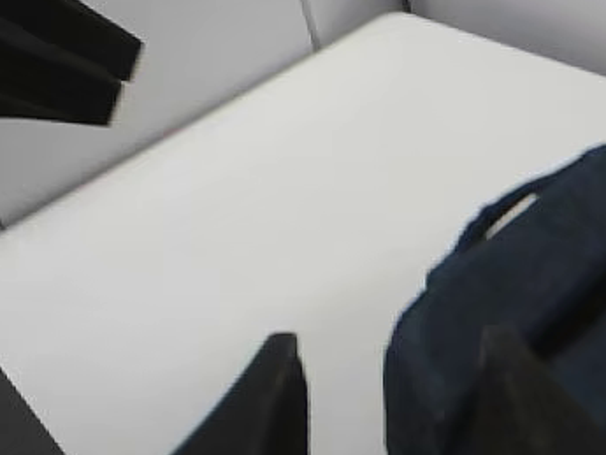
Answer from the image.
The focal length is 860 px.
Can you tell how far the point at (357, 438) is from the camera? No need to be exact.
Close to 23 inches.

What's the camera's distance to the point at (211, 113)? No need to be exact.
39 inches, roughly.

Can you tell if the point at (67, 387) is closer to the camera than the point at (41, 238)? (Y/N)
Y

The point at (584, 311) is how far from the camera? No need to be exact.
It's about 15 inches away.

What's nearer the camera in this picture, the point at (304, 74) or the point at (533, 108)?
Going with the point at (533, 108).

